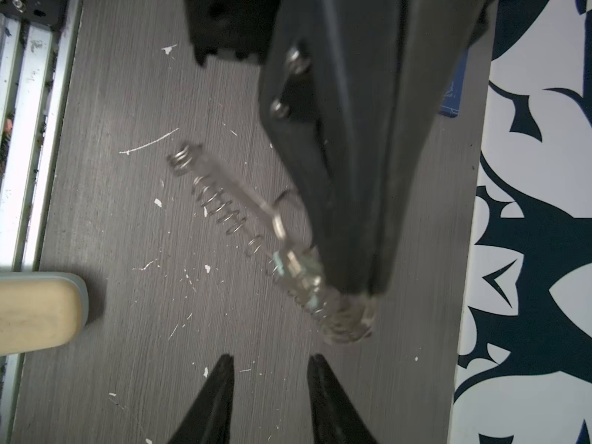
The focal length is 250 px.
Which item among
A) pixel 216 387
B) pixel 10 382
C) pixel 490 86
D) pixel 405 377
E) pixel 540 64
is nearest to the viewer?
pixel 216 387

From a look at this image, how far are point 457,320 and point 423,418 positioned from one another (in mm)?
188

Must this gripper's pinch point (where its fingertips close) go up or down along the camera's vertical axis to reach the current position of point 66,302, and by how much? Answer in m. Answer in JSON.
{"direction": "down", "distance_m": 0.029}

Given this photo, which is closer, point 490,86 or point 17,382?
point 17,382

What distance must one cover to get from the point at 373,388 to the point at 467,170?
44.0 cm

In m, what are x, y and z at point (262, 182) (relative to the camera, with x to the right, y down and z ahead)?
(-0.053, -0.054, 0.369)

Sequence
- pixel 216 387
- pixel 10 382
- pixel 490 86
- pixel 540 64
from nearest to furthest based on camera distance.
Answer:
pixel 216 387 < pixel 10 382 < pixel 540 64 < pixel 490 86

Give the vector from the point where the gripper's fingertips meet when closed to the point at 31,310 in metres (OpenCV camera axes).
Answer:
(-0.258, 0.033, 0.133)

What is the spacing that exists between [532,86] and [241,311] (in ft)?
2.19

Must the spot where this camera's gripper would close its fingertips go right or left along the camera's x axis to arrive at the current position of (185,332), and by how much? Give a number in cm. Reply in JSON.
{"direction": "left", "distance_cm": 14.3}

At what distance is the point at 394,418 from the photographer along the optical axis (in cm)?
47.1

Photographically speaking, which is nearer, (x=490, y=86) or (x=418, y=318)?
(x=418, y=318)

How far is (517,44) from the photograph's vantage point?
1.834ft

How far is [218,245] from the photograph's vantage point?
344 mm

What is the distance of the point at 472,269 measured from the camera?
56.4cm

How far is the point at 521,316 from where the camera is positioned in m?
0.49

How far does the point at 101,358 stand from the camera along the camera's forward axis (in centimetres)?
28.7

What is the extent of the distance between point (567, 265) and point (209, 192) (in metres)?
0.58

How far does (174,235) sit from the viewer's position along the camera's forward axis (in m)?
0.32

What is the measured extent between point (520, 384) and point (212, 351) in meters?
0.54

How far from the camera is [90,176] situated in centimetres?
28.3

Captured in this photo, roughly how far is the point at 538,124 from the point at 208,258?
2.081ft

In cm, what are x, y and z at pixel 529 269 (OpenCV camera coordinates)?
(41.6, 8.1, 48.6)

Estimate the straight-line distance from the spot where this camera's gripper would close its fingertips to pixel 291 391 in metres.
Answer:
0.35

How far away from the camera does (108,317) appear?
291 mm

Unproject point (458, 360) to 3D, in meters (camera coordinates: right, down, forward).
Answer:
(0.344, 0.278, 0.561)

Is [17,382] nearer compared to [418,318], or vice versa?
[17,382]
